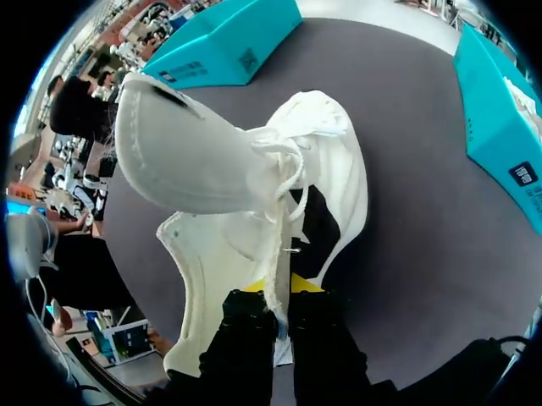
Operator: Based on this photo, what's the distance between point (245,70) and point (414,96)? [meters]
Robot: 0.303
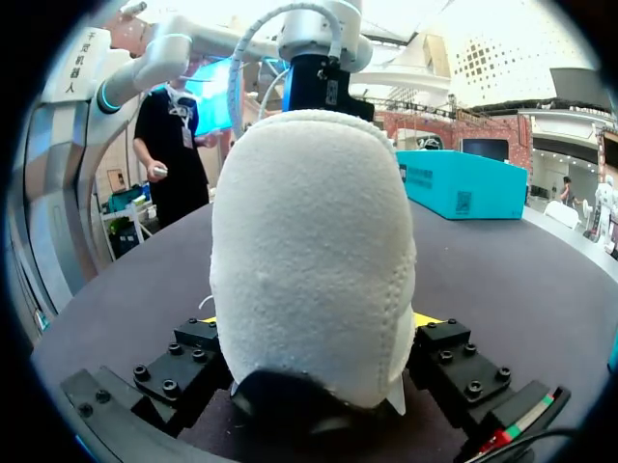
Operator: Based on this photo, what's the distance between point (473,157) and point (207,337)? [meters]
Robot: 0.469
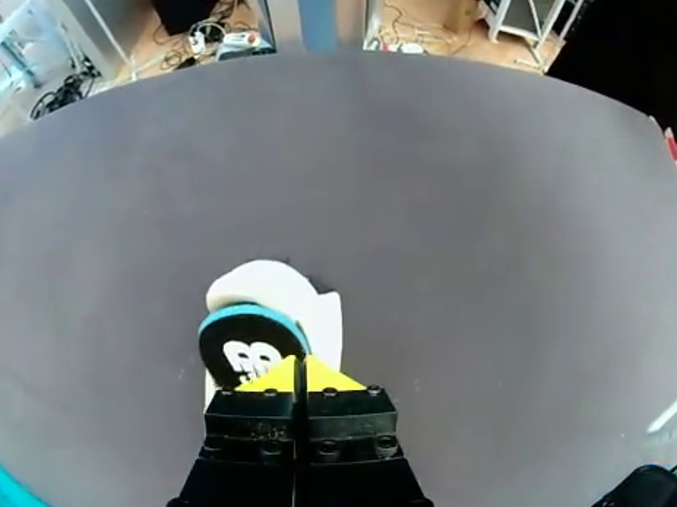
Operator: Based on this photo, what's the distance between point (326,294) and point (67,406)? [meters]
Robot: 0.328
